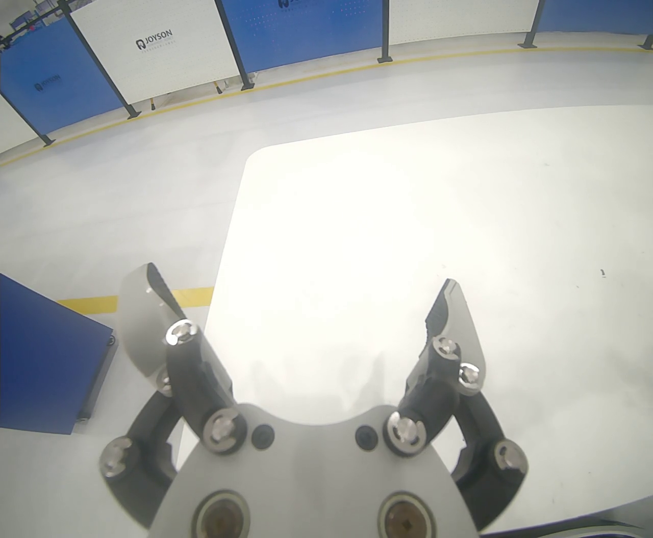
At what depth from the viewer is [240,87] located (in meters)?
2.883

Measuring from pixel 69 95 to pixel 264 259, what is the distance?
4.556 meters

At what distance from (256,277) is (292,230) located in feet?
0.308

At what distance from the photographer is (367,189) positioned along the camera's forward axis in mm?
401

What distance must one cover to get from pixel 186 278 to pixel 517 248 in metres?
1.408

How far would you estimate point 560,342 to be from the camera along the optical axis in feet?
0.751

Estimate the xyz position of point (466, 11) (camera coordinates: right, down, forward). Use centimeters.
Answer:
(143.6, -247.9, 210.8)

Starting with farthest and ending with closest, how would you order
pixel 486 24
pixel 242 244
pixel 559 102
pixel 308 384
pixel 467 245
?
1. pixel 486 24
2. pixel 559 102
3. pixel 242 244
4. pixel 467 245
5. pixel 308 384

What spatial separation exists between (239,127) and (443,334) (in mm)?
2671

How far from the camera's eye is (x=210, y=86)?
9.765ft

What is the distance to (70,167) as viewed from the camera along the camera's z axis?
2.533m

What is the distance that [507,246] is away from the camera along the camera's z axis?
299 mm

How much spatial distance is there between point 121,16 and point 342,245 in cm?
374.3

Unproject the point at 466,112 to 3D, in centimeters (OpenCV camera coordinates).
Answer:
(110.5, -116.0, 174.2)

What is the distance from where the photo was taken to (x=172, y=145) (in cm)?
229.5

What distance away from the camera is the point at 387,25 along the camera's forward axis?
2286 mm

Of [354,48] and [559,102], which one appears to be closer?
[559,102]

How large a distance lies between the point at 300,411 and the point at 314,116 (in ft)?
7.809

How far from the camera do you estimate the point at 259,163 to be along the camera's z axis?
500 mm

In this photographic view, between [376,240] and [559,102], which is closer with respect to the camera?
[376,240]

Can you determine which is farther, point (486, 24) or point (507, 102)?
point (486, 24)

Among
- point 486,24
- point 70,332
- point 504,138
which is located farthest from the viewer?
point 486,24

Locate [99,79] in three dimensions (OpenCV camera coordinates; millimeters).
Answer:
(-2662, -2317, 2710)
